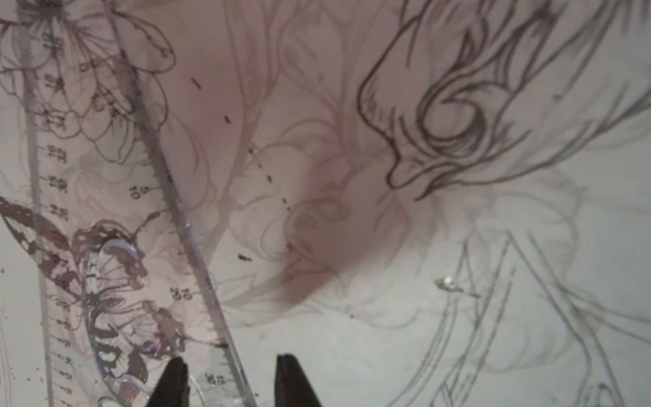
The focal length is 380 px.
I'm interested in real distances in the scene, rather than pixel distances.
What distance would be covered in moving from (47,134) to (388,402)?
4.74 inches

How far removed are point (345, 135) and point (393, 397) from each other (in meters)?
0.073

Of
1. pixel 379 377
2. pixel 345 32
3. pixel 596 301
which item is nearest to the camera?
pixel 345 32

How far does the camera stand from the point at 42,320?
0.437 feet

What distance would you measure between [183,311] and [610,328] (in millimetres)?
103

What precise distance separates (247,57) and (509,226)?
6.3 centimetres

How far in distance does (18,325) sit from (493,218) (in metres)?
0.173

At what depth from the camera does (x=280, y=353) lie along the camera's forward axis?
119 millimetres

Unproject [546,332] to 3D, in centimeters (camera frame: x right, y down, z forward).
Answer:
(4.6, 2.5, 10.1)

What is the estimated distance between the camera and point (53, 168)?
9.8 cm

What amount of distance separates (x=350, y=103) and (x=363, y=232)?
29 millimetres

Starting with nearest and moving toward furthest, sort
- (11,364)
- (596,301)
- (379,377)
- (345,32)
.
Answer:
(345,32) → (596,301) → (379,377) → (11,364)

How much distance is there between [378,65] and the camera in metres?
0.077

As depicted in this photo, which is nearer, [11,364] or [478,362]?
[478,362]

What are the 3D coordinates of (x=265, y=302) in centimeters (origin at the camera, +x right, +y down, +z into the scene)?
(-1.8, 2.6, 11.0)

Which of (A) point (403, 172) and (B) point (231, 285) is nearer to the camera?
(A) point (403, 172)

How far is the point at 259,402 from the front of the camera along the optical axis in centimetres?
13.1

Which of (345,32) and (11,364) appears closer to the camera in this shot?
(345,32)

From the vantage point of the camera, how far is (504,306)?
0.100 m

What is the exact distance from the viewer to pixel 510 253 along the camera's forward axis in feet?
0.305

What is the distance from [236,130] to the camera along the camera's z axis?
0.086m

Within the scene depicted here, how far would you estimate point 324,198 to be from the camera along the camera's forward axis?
0.302 feet

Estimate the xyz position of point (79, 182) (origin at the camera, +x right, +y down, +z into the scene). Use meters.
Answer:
(-0.073, -0.005, 0.100)
